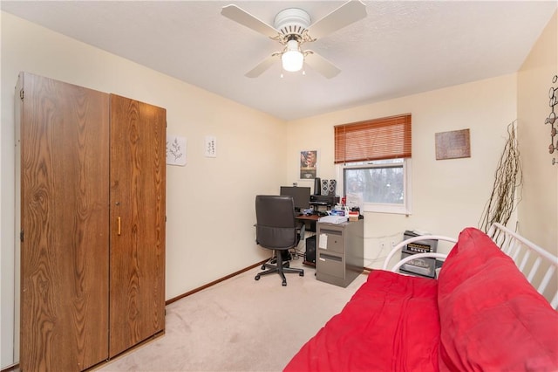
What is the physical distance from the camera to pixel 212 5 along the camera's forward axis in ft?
4.91

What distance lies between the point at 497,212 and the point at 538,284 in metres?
0.96

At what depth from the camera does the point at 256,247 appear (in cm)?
356

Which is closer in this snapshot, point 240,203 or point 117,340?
point 117,340

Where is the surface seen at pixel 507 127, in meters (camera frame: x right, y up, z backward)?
(2.40, 0.62, -2.40)

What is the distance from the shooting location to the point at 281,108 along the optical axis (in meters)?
3.50

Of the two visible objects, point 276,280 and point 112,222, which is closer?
point 112,222

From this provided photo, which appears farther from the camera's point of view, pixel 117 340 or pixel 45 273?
pixel 117 340

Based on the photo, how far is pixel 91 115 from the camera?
1.61 metres

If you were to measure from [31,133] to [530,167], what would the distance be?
3.72 metres

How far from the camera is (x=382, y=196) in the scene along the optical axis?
3.24 metres

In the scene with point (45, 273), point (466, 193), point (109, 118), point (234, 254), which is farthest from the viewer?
point (234, 254)

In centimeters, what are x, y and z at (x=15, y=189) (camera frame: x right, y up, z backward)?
(-187, -3, -163)

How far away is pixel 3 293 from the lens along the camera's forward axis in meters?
1.57

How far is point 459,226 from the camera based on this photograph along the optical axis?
266cm

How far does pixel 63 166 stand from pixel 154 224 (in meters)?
0.72

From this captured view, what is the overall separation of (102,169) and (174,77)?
137cm

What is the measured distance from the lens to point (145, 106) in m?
1.86

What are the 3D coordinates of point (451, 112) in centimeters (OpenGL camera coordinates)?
(203, 87, -270)

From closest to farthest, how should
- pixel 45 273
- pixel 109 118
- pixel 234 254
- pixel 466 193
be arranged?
pixel 45 273, pixel 109 118, pixel 466 193, pixel 234 254

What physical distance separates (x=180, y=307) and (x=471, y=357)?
242 centimetres

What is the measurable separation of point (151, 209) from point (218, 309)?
4.02ft

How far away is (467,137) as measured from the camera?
2.60 meters
